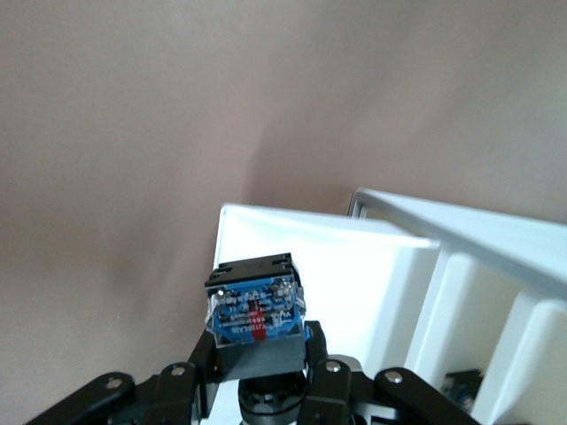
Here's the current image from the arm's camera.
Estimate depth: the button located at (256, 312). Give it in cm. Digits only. 12.9
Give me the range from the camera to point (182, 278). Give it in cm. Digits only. 35.6
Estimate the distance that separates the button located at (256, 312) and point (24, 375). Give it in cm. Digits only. 35.1
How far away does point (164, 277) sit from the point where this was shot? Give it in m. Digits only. 0.351
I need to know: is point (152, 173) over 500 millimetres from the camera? no
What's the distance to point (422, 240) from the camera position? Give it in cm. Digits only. 25.5
